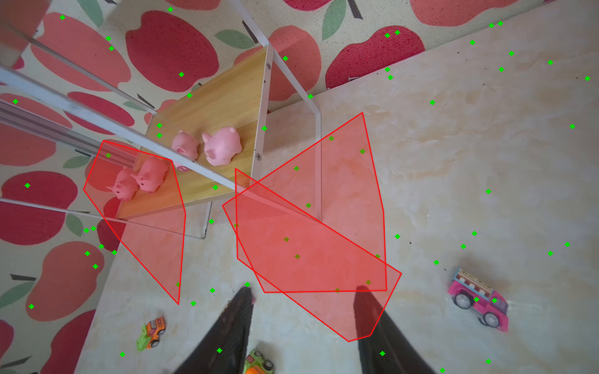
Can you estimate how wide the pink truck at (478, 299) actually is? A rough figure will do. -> Approx. 1 inch
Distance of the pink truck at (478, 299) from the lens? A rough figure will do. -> Approx. 8 inches
